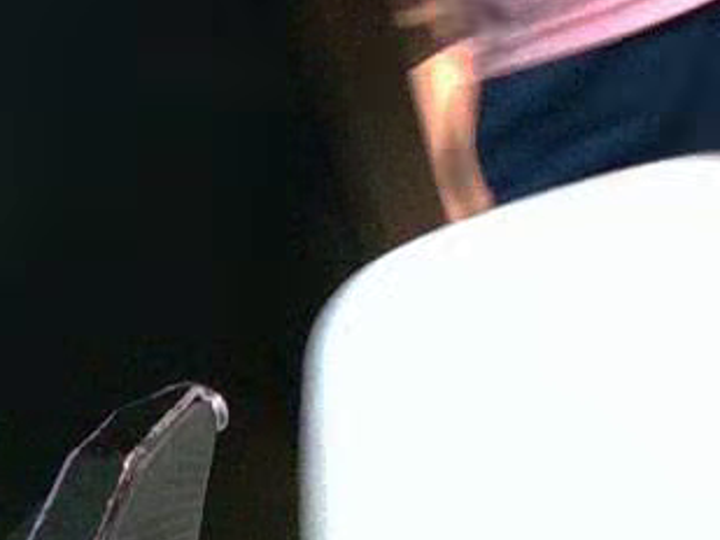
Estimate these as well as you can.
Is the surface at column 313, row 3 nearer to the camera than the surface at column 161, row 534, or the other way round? The surface at column 161, row 534
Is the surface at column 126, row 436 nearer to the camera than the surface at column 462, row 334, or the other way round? The surface at column 126, row 436
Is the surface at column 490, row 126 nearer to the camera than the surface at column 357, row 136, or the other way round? The surface at column 490, row 126
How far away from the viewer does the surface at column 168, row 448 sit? 3.8 in
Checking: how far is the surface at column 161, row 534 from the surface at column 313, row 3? 30.6 in
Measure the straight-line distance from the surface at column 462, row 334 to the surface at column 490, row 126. 11.5 in
